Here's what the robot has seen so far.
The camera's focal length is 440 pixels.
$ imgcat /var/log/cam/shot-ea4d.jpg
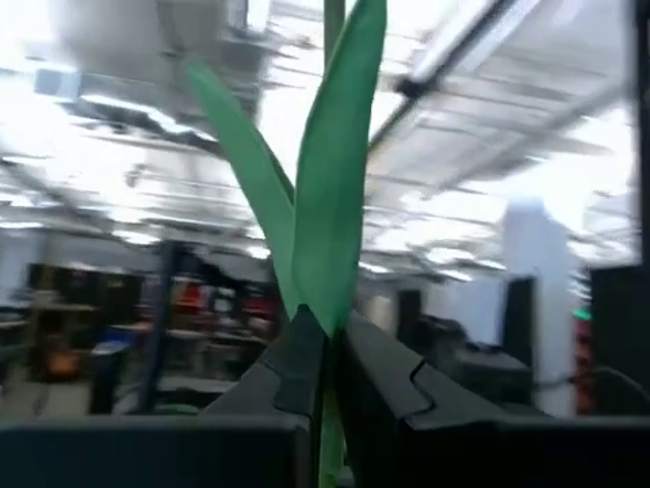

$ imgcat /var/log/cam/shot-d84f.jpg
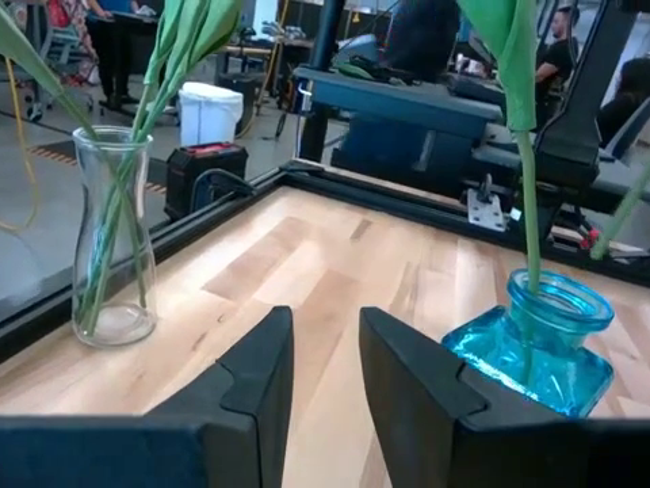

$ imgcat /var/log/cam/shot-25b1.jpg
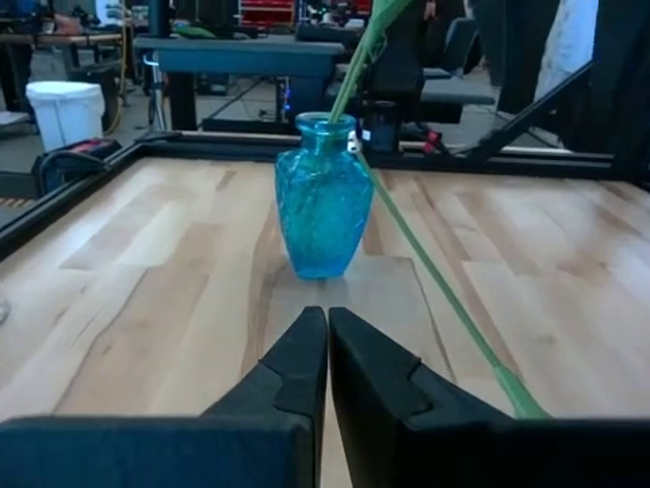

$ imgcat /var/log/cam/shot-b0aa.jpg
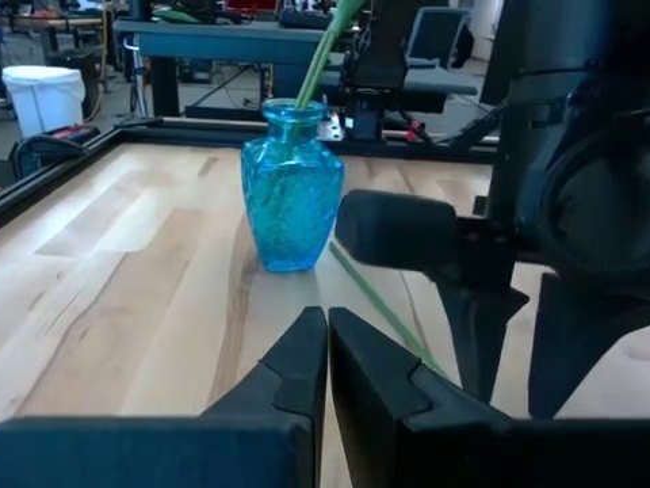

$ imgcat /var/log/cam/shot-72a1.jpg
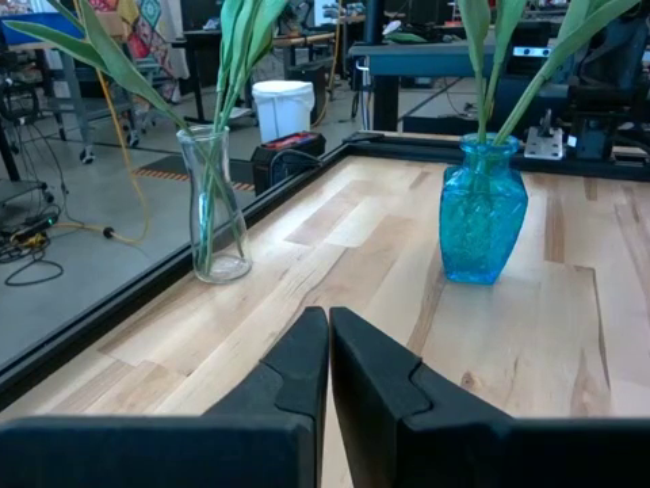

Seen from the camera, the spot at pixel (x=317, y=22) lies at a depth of 5.39 m.
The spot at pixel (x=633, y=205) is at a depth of 0.56 m.
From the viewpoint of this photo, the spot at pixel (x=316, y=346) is 0.08 m away.
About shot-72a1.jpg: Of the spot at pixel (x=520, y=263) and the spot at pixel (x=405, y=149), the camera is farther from the spot at pixel (x=405, y=149).
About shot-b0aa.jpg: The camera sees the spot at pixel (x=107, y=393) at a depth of 0.22 m.
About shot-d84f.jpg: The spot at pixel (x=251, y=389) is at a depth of 0.06 m.
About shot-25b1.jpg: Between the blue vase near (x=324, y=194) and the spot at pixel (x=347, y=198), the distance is 0.02 m.
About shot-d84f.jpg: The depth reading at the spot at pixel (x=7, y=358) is 0.26 m.
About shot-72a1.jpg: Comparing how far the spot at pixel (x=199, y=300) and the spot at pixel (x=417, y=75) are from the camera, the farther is the spot at pixel (x=417, y=75).
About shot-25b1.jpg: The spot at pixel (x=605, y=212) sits 0.56 m from the camera.
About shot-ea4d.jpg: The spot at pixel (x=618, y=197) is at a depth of 4.16 m.
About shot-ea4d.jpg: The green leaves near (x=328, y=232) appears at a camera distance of 0.10 m.
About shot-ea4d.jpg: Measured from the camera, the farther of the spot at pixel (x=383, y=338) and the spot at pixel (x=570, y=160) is the spot at pixel (x=570, y=160).
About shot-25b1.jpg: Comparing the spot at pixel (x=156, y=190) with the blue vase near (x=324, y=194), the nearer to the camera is the blue vase near (x=324, y=194).
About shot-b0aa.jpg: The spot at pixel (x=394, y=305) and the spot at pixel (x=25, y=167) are 0.47 m apart.
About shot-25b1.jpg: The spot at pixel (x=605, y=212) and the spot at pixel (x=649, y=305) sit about 0.23 m from each other.
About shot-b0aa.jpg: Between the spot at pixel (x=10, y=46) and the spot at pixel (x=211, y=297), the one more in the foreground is the spot at pixel (x=211, y=297).
